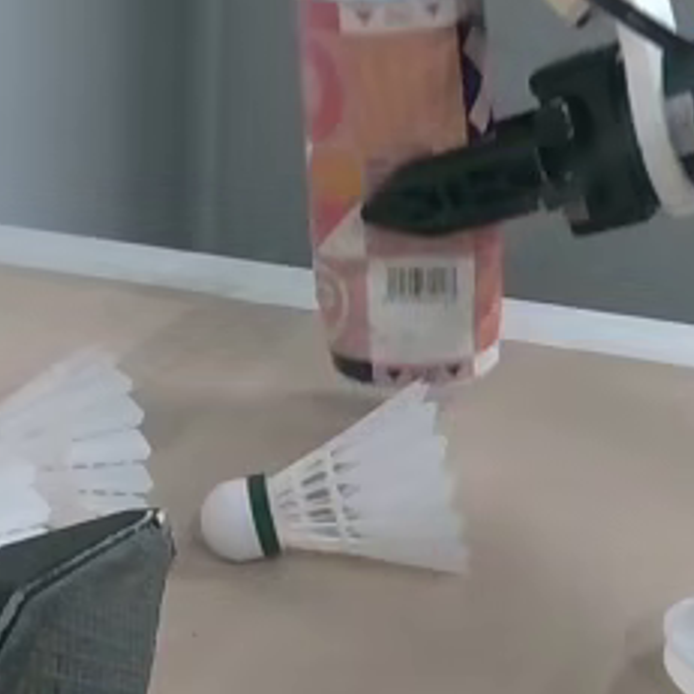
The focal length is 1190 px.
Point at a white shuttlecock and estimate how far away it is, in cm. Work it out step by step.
Pixel: (371, 494)
Opposite edges: (203, 525), (447, 477)
Size in the image = √((447 - 203)² + (525 - 477)²) = 249 px
True size ≈ 7.7 cm
Depth = focal length · true size / size in the image = 1190 · 7.7 / 249 = 36.8 cm
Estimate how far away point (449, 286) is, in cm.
45.7
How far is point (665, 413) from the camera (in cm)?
53.3
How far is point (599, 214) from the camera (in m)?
0.42
